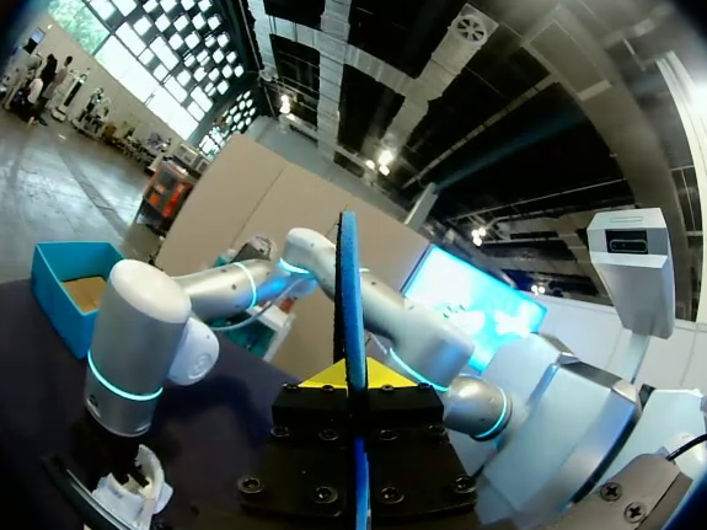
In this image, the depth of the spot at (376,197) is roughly 805cm.
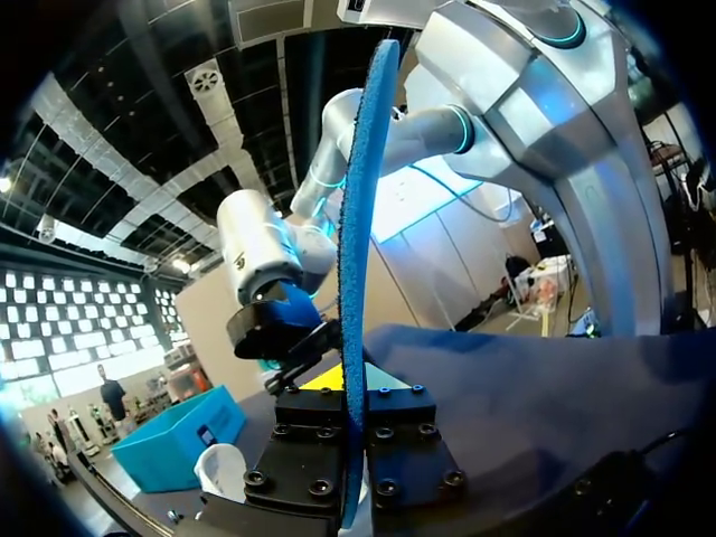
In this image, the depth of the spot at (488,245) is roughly 244cm.
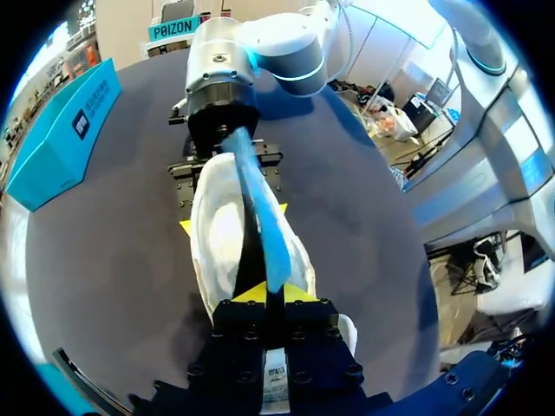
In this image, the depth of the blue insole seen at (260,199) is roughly 12cm.
